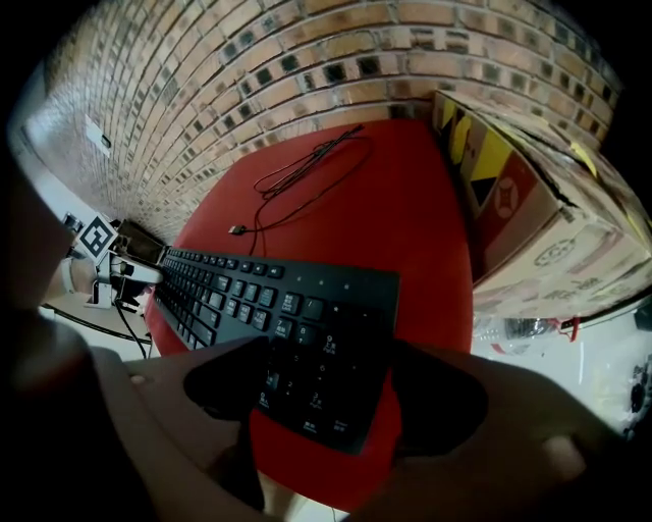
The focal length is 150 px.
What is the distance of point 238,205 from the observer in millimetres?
265

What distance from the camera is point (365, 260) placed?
136mm

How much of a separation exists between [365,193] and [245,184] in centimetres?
29.0

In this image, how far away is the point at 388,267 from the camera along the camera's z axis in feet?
0.415

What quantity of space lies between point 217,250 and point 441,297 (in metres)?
0.294

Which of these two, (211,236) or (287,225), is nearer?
(287,225)

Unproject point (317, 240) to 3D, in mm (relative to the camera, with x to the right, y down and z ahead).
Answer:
(-10, -24, 163)

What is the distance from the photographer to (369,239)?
0.145 m

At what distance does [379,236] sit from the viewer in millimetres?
143

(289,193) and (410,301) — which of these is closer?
(410,301)

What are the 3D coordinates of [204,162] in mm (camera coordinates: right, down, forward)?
(-538, -441, 499)

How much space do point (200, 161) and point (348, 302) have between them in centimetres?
84.4

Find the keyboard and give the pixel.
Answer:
(275, 306)

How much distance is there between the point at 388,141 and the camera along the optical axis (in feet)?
0.736

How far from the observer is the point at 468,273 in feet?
0.335

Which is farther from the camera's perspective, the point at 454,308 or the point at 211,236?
the point at 211,236

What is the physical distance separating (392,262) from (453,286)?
5.5 centimetres

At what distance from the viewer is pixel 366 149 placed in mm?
227
